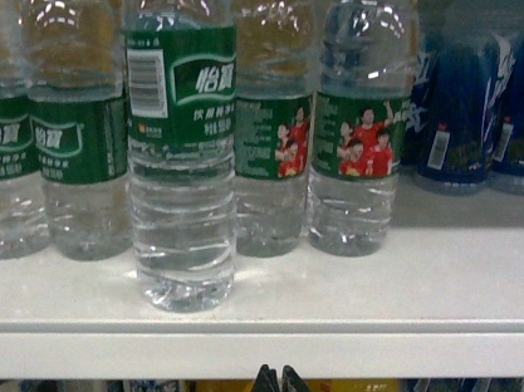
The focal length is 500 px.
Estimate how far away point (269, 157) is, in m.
0.333
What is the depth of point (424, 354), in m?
0.304
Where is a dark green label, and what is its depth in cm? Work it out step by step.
Position in the image: (79, 135)
Endpoints: (77, 101), (83, 184)
Apparent size = sqrt((83 - 77)^2 + (184 - 101)^2) = 83 px
Physical size: about 5.3 cm
Depth = focal length * physical size / apparent size = 500 * 5.3 / 83 = 31.9 cm
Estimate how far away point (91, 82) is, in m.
0.312
